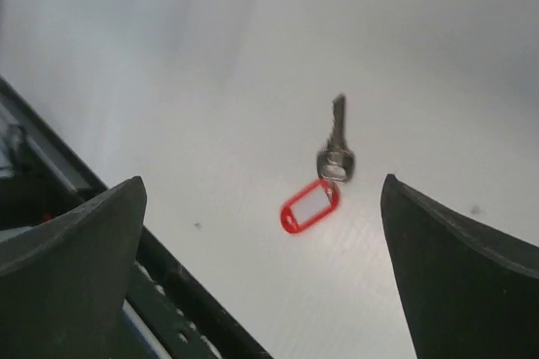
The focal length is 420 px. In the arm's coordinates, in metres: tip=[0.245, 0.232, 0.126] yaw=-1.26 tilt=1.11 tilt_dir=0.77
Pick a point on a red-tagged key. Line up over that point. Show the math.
Red-tagged key: pixel (315, 201)
Going straight down, the gripper lands at: (398, 176)
Offset right in the image: about -0.055 m
Offset up in the image: about -0.017 m
Image right, in the arm's axes = (cos(yaw), sin(yaw)) = (cos(-1.26), sin(-1.26)) = (0.306, -0.952)
Image up, in the arm's axes = (-sin(yaw), cos(yaw)) = (0.952, 0.306)
Move = offset right * image right + offset up * image up = -0.055 * (0.306, -0.952) + (-0.017) * (0.952, 0.306) = (-0.033, 0.047) m
Goal = tip + move = (0.245, 0.232) + (-0.033, 0.047) = (0.212, 0.279) m
Distance to move = sqrt((-0.033)^2 + 0.047^2) = 0.057 m
Already lined up (within 0.02 m)? 0.057 >= 0.02, so no
